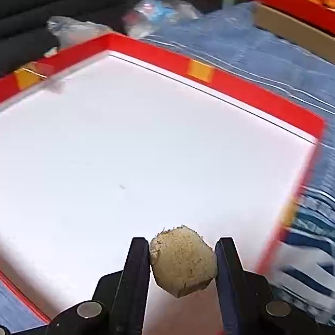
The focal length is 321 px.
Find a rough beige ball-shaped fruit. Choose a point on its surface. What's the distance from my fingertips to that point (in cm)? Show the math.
Where the fingertips would meet: at (175, 250), depth ≈ 13.1 cm
Rough beige ball-shaped fruit: at (183, 269), depth ≈ 11.2 cm
Ahead = object depth - fingertip depth = 11.2 - 13.1 = -1.9 cm
Right of the fingertips ≈ 0.3 cm
Down from the fingertips ≈ 0.2 cm
Total distance = sqrt(ahead^2 + right^2 + down^2) = sqrt((-1.9)^2 + 0.3^2 + 0.2^2) = 1.9 cm
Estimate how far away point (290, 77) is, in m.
0.377
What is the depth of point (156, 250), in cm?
11.5
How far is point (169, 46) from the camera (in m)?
0.399
